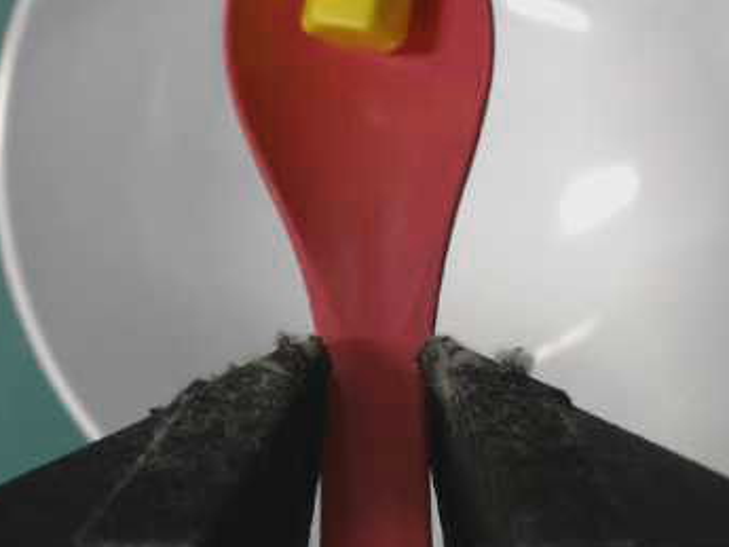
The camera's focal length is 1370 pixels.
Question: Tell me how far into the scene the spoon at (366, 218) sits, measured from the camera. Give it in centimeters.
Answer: About 17.4 centimeters

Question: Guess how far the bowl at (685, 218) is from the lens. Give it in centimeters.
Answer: About 28.5 centimeters

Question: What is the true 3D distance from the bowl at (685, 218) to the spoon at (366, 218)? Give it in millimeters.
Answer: About 129 millimeters

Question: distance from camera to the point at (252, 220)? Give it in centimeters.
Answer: About 30.2 centimeters

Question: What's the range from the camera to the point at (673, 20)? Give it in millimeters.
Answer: About 271 millimeters

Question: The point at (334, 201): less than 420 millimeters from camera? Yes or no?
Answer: Yes

